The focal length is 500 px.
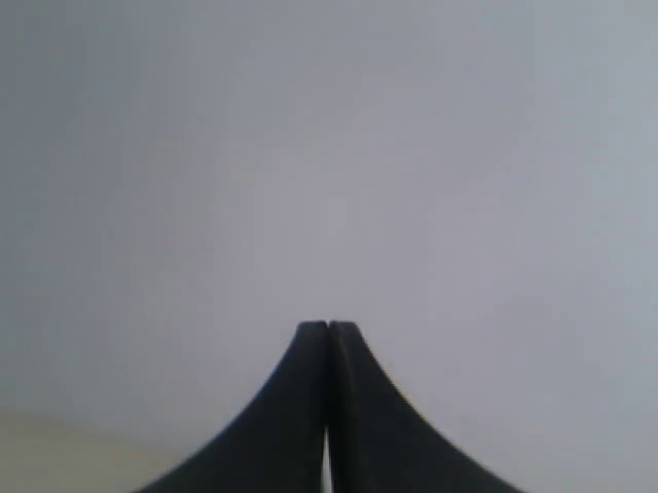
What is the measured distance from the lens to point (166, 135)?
1.892 feet

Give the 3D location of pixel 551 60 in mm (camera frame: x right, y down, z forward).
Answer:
(237, -173, 540)

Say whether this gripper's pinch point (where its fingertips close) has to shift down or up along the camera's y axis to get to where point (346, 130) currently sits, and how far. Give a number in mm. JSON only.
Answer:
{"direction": "up", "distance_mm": 136}

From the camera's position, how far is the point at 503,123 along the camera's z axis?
0.557 metres

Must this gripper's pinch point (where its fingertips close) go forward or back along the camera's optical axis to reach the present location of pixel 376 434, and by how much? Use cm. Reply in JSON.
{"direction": "back", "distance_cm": 4.8}

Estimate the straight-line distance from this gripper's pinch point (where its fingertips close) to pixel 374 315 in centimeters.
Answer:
50.4

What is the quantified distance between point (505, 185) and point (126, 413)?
0.548 meters

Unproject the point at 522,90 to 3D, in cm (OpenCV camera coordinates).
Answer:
(21.0, -14.3, 54.8)

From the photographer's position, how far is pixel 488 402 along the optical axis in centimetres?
63.2

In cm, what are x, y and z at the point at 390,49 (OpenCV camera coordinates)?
(6.8, -18.7, 54.5)

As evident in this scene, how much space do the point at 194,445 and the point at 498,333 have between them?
41.1cm

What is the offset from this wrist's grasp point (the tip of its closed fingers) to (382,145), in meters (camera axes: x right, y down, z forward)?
(0.061, -0.120, 0.450)

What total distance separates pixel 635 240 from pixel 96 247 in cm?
62.8

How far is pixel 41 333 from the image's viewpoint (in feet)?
2.106

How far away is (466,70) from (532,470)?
0.500m

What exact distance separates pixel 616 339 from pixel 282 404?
645 millimetres

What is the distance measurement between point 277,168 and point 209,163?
0.256 feet

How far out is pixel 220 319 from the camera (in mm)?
626

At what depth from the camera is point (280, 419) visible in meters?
0.075

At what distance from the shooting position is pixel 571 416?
2.074ft

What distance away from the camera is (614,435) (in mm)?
634

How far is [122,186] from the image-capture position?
1.944 ft
